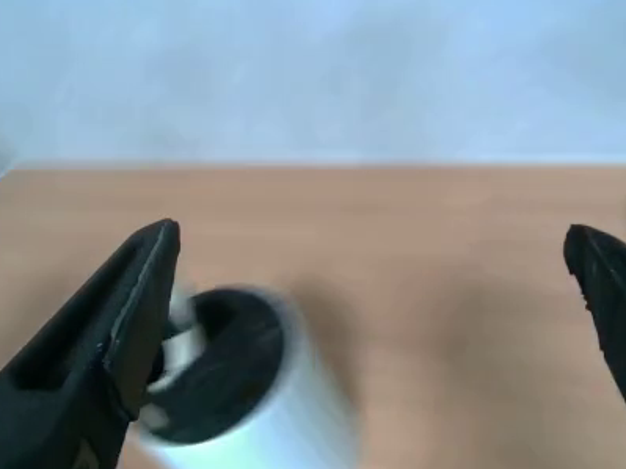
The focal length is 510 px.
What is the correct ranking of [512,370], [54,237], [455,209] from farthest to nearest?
[54,237] → [455,209] → [512,370]

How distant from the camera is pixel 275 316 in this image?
416mm

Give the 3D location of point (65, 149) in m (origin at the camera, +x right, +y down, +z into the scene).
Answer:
(-0.525, -0.179, 1.114)

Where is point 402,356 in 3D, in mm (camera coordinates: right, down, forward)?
(99, 136, 559)

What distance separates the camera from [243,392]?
376mm

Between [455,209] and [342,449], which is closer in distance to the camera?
[342,449]

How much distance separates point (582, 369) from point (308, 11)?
0.55 meters

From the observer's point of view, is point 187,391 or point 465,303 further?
point 465,303

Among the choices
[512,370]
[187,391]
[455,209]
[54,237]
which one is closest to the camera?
[187,391]

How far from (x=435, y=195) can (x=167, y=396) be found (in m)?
0.50

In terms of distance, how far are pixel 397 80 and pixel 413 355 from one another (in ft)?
1.25

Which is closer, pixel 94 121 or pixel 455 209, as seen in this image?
pixel 455 209

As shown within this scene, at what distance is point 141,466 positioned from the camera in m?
0.53

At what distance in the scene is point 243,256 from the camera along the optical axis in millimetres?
753

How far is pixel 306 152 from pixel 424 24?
295mm

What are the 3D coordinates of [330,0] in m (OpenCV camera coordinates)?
(0.023, -0.305, 0.675)

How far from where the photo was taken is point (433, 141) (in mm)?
758

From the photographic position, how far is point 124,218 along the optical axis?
0.92 metres

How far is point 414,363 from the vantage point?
21.54 inches

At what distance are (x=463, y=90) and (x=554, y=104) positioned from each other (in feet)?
0.39

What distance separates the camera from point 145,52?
850mm

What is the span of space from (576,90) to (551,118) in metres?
0.05

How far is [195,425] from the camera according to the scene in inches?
14.36
